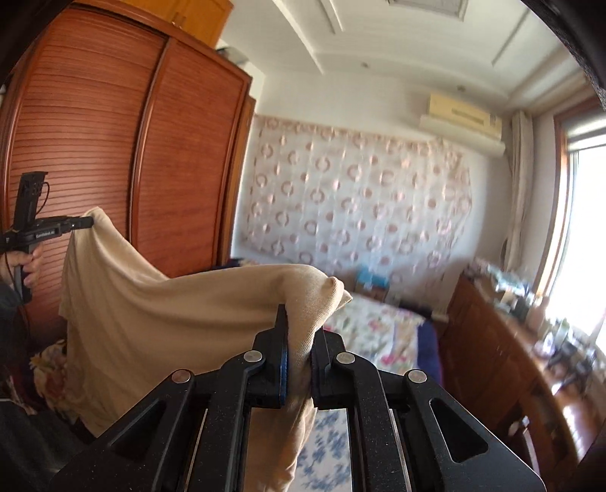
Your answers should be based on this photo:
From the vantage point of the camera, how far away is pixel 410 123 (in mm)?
1778

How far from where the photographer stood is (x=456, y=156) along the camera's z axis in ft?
5.479

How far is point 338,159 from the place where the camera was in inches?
82.26

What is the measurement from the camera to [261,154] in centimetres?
233.7

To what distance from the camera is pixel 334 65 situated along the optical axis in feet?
5.848

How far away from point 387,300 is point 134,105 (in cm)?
231.7

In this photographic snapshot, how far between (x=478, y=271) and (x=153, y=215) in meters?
2.365

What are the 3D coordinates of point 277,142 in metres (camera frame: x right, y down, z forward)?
(-0.203, -1.138, 2.255)

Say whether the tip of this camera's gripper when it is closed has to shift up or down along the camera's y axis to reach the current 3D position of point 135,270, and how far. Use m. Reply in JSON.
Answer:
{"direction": "up", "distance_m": 0.020}

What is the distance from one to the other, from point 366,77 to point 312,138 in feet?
2.980

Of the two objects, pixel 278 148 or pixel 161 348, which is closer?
pixel 161 348

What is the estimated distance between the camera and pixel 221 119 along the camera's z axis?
122.5cm

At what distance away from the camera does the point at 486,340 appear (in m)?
1.090

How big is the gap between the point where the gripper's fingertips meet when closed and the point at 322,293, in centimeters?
2.9

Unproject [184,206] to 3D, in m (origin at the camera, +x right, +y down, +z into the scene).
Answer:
(-0.634, -0.249, 1.199)

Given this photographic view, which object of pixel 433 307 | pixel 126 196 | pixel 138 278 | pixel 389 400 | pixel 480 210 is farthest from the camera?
pixel 433 307

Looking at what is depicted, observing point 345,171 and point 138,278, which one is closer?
point 138,278

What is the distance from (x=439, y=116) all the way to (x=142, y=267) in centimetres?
229.9

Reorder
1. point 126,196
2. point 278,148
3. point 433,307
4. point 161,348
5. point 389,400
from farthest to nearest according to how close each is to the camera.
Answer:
1. point 278,148
2. point 433,307
3. point 126,196
4. point 161,348
5. point 389,400

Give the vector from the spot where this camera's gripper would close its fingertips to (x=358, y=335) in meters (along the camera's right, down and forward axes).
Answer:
(0.329, 0.416, 1.035)

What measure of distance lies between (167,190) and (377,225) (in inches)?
70.08

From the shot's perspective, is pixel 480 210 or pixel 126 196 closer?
pixel 126 196

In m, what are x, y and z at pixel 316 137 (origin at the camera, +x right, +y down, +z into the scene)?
(0.193, -1.119, 2.113)

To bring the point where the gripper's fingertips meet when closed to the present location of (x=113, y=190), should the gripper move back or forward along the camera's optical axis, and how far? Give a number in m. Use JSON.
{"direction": "forward", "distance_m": 0.641}

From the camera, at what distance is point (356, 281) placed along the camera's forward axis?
208.2 centimetres

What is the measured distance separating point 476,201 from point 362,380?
2409mm

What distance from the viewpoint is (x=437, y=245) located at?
74.24 inches
